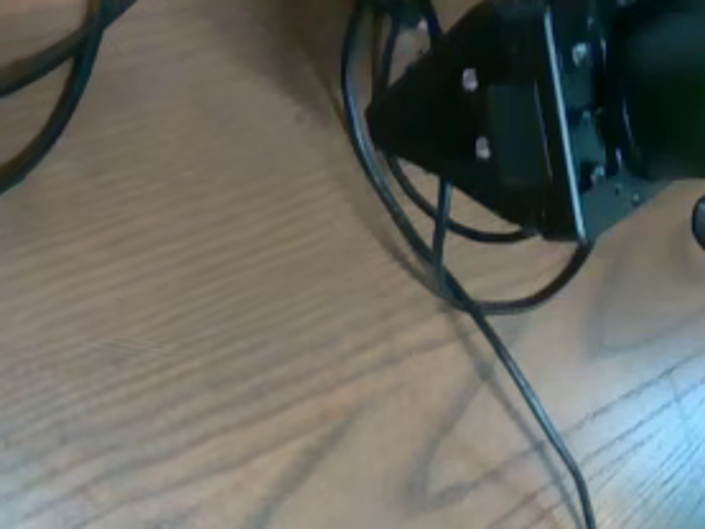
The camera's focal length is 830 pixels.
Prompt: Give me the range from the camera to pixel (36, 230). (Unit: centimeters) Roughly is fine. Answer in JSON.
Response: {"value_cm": 27}

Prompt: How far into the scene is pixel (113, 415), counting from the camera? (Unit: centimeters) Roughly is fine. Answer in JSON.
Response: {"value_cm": 28}

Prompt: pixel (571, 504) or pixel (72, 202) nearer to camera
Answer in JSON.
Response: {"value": "pixel (72, 202)"}

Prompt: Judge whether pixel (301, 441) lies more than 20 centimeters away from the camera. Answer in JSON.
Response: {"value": true}

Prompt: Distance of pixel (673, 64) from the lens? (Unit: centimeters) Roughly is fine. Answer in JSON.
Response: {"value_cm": 22}

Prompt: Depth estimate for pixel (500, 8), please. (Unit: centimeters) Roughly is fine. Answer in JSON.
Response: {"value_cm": 23}

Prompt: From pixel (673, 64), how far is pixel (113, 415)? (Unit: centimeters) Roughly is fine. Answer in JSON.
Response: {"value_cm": 20}

